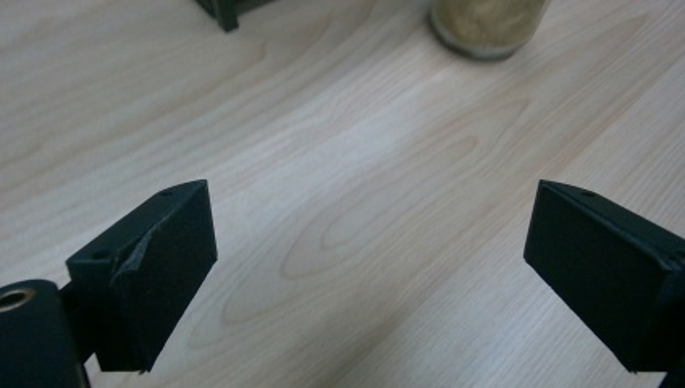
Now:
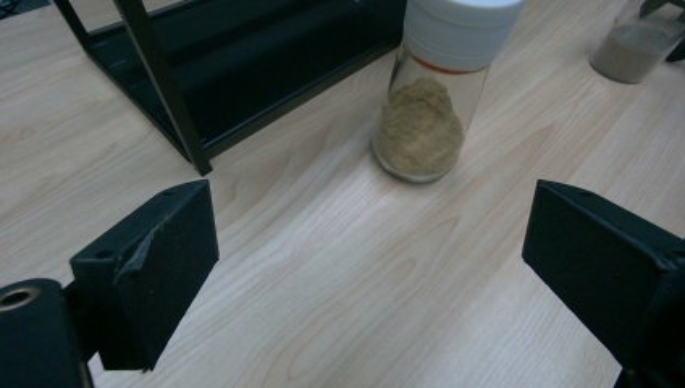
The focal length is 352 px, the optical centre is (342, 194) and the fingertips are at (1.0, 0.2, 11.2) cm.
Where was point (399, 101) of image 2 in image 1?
out of view
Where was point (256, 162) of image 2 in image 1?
[290, 23]
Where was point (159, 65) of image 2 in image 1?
out of view
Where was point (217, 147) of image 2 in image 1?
[246, 2]
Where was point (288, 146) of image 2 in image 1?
[329, 10]
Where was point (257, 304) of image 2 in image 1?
[287, 167]
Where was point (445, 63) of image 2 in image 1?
out of view
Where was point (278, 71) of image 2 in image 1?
out of view
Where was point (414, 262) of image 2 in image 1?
[476, 140]
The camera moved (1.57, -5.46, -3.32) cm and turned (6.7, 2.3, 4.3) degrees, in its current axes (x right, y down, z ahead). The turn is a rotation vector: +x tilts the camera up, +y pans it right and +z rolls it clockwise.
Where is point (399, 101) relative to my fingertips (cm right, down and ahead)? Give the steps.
Same point in image 1: out of view, so can't triangulate
Depth ≈ 22.1 cm
Right of the camera = (x - centre x) × depth / focal length = (399 - 342) × 22.1 / 352 = 3.6 cm
Down from the camera = (y - centre y) × depth / focal length = (101 - 194) × 22.1 / 352 = -5.8 cm
Offset = (right, down, depth) - fingertips = (3.6, -5.8, 22.1) - (1.0, 0.2, 11.2) = (2.6, -6.0, 10.9) cm
Between the fingers? no
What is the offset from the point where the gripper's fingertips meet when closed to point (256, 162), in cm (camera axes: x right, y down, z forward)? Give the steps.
Same point in image 1: (290, 23)
Lens distortion: small
Corrected for the turn = (290, 23) rotated by (-6.7, -2.3, -4.3) degrees = (268, 75)
Disparity in y = 75 - 162 = -87 px
Pixels from centre = 75 - 194 = -119 px
Depth = (focal length × move down - pixels from centre × move ahead) / disparity = (352 × (-5.46) - (-119) × (-3.32)) / (-87) = (-1921.92 - 395.08) / (-87) = -2317 / (-87) = 26.6 cm
Right of the camera = (x - centre x) × depth / focal length = (256 - 342) × 26.6 / 352 = -6.5 cm
Down from the camera = (y - centre y) × depth / focal length = (162 - 194) × 26.6 / 352 = -2.4 cm
Offset = (right, down, depth) - fingertips = (-6.5, -2.4, 26.6) - (1.0, 0.2, 11.2) = (-7.5, -2.6, 15.4) cm
Between the fingers? no
